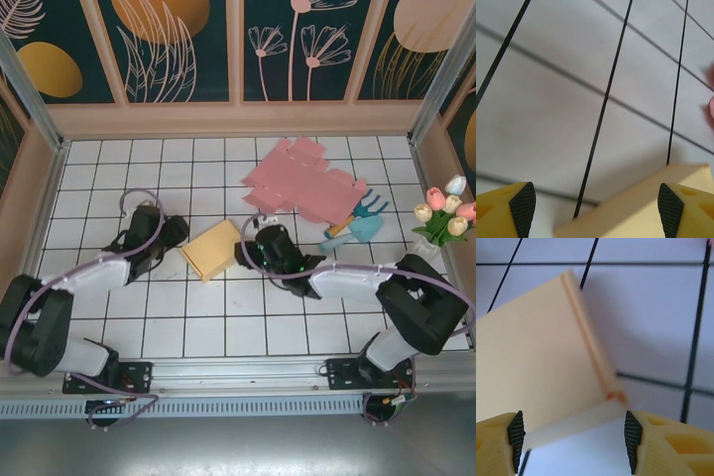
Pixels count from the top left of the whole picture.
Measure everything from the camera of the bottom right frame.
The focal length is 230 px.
### Along the gripper's pointing direction, how far is the fingertip plane from the box at 511,372?
Roughly 6.2 centimetres

